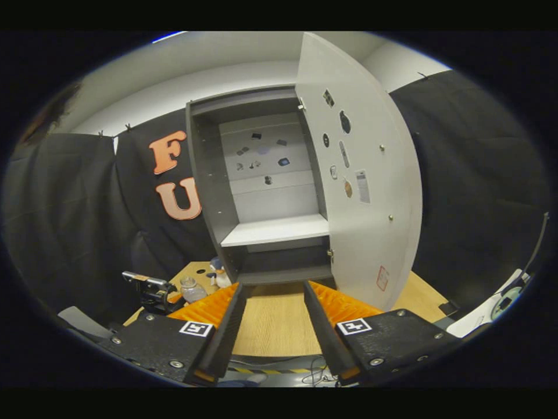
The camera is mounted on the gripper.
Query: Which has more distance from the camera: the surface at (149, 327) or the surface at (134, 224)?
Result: Comparing the surface at (134, 224) with the surface at (149, 327), the object at greater depth is the surface at (134, 224).
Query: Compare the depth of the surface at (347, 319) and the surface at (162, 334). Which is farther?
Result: From the camera's viewpoint, the farther of the surface at (347, 319) and the surface at (162, 334) is the surface at (347, 319).
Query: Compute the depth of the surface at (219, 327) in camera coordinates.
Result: In camera coordinates, the surface at (219, 327) has a depth of 71 mm.
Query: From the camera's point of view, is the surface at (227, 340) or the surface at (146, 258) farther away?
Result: Of the two, the surface at (146, 258) and the surface at (227, 340), the farther is the surface at (146, 258).
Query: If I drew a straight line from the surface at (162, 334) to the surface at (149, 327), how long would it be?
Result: Straight-line distance, the surface at (162, 334) to the surface at (149, 327): 10 mm.
